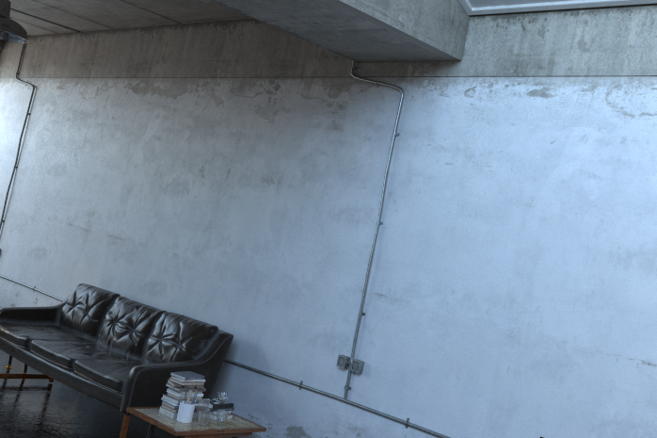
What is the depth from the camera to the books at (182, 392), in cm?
629.1
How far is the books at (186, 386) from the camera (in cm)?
628.7
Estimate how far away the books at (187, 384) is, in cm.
628.4
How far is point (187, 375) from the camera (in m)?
6.291
